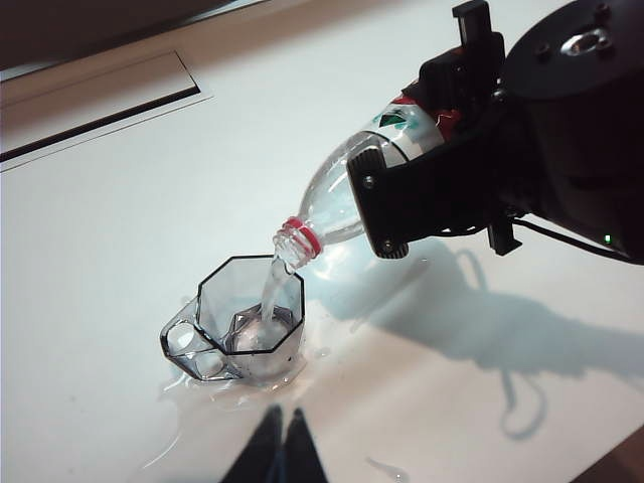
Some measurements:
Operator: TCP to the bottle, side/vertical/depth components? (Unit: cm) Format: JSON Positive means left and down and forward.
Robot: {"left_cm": -5.2, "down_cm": -0.3, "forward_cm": 21.5}
